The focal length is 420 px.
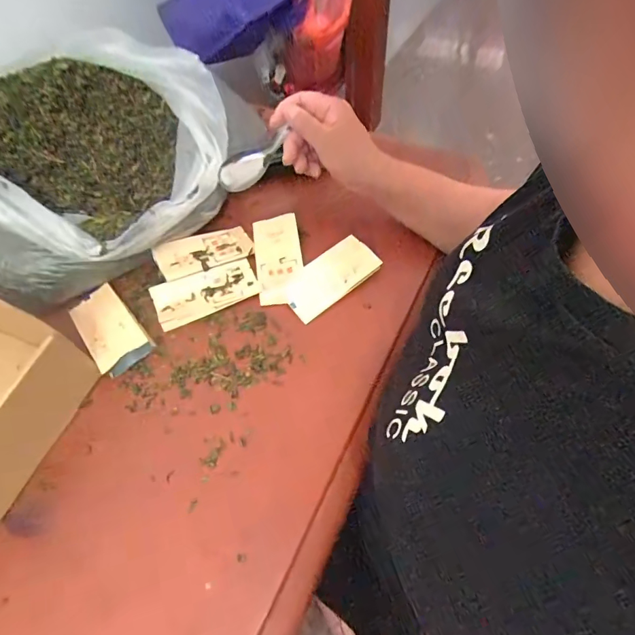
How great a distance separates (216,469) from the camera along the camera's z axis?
367mm

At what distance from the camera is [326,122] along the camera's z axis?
427 mm

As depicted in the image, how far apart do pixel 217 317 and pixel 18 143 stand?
0.307 meters

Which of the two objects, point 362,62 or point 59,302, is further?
point 362,62

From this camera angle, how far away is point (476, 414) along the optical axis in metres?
0.301

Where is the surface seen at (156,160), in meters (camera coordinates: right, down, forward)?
(-0.199, -0.195, 0.521)

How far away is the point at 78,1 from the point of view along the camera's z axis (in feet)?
1.278

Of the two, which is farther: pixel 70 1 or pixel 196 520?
pixel 70 1

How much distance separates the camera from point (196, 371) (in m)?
0.411

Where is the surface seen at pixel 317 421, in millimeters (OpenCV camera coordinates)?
(0, 96, 389)

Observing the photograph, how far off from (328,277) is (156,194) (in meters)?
0.242

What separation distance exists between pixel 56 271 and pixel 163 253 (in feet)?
0.344

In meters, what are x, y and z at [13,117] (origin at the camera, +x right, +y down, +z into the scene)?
(-0.346, -0.228, 0.481)

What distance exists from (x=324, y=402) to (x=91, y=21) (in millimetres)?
469

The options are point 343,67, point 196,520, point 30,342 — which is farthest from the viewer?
point 343,67

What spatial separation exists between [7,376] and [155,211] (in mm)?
218

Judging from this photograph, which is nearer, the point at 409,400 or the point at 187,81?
the point at 409,400

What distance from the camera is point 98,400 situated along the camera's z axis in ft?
1.305

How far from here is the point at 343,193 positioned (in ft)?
1.657

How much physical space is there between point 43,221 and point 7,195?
0.137 feet

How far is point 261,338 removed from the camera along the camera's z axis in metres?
0.429

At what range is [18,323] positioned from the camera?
1.424 ft

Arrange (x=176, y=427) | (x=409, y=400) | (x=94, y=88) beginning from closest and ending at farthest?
(x=409, y=400), (x=176, y=427), (x=94, y=88)
